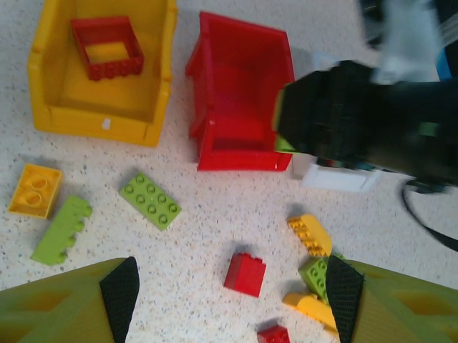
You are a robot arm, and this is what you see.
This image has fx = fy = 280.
If a hand at the photo's centre retreats from the yellow bin at (99, 107), does it go right or left? Right.
If only the left half of the picture were kept, would the yellow bin at (99, 107) be cropped out? No.
Rotating the image by a full turn, which half holds the white bin at (336, 177), left or right? Right.
